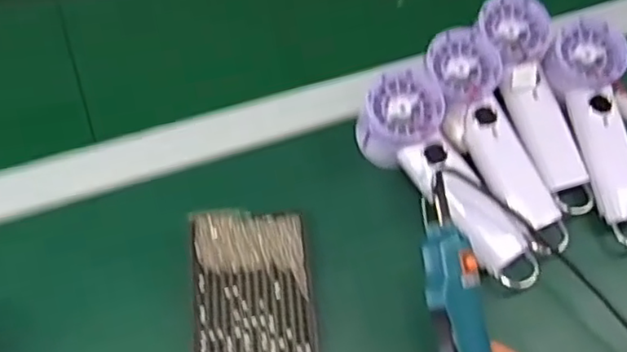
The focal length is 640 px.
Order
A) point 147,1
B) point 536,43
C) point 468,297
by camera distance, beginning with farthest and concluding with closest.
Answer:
point 147,1 → point 536,43 → point 468,297

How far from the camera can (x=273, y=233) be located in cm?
49.3

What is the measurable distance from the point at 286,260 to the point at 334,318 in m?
0.060

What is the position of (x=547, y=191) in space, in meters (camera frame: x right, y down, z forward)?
(0.189, 0.012, 0.499)

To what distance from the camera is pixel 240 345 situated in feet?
1.509

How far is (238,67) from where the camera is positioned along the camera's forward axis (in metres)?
0.720

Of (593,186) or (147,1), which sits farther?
(147,1)

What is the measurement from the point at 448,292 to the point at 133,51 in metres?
0.463

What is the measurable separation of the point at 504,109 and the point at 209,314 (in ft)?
0.952

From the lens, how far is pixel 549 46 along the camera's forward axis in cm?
53.0

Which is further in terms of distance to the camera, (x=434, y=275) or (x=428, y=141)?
(x=428, y=141)

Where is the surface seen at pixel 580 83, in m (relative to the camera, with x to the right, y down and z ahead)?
(0.226, -0.078, 0.522)

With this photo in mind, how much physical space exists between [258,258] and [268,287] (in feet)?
0.077

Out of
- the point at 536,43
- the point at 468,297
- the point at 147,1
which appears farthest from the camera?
the point at 147,1

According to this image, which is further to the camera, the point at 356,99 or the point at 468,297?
the point at 356,99

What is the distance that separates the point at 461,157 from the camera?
0.510m

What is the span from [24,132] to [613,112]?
22.36 inches

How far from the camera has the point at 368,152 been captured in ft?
1.715

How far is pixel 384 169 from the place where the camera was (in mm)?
526

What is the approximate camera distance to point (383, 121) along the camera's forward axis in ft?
1.643

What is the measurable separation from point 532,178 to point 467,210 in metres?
0.067

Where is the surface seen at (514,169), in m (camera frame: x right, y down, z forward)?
(0.164, -0.005, 0.507)

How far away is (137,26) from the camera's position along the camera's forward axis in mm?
701
